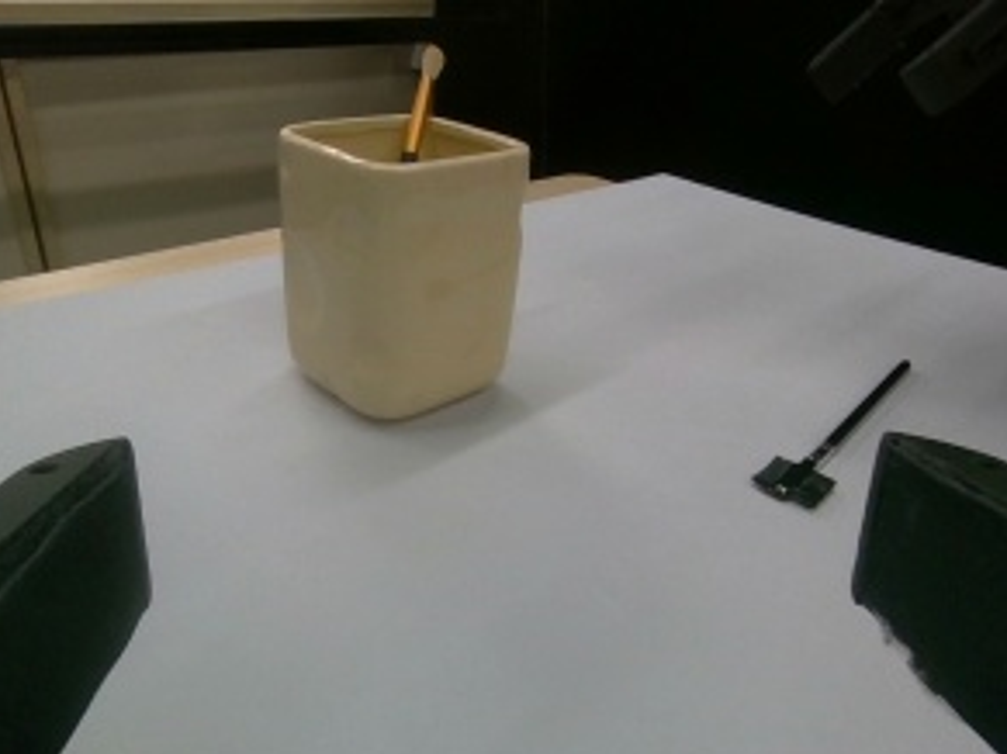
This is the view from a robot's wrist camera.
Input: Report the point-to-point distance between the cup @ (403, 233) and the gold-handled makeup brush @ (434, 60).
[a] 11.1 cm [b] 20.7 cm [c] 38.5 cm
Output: [a] 11.1 cm
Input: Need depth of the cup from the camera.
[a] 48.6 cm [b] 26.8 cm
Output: [b] 26.8 cm
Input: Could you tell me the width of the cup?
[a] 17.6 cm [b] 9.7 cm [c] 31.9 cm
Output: [b] 9.7 cm
